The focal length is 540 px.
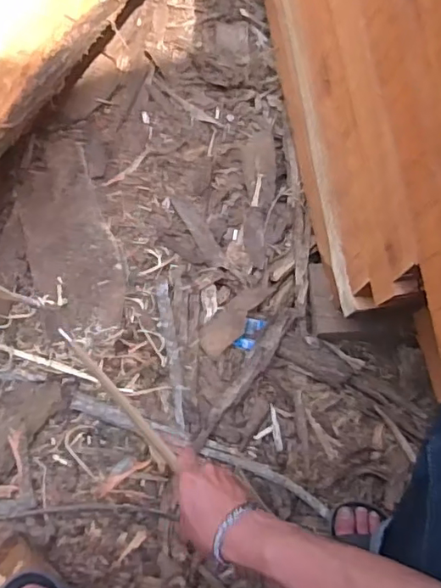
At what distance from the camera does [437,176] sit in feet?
1.686

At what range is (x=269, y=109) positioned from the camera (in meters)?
1.039

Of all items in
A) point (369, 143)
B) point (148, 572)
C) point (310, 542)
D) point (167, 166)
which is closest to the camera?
point (310, 542)

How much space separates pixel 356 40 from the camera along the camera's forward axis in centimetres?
67.1

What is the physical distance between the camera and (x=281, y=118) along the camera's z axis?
1.029 m

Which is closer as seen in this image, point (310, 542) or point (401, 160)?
point (310, 542)

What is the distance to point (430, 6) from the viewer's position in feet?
1.583

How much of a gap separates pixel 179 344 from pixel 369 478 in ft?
1.256

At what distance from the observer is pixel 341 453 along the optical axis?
34.97 inches

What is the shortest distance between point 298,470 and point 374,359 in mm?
224

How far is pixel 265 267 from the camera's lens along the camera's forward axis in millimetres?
952

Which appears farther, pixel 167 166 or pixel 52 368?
pixel 167 166

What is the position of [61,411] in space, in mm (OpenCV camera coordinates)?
(-244, 182, 889)

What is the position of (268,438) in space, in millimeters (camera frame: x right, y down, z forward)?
(84, 233, 898)

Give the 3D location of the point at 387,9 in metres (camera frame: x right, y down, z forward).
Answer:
(0.191, -0.321, 0.582)

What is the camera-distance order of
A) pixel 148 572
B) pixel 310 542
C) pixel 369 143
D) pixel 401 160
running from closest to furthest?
pixel 310 542 → pixel 401 160 → pixel 369 143 → pixel 148 572

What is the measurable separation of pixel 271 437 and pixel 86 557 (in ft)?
1.076

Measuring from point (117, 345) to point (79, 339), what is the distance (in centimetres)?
6.3

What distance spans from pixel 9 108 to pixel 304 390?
61.7cm

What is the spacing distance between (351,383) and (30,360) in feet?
1.751

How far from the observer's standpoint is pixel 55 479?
874mm

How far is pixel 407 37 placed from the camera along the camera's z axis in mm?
543

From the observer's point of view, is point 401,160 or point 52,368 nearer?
point 401,160
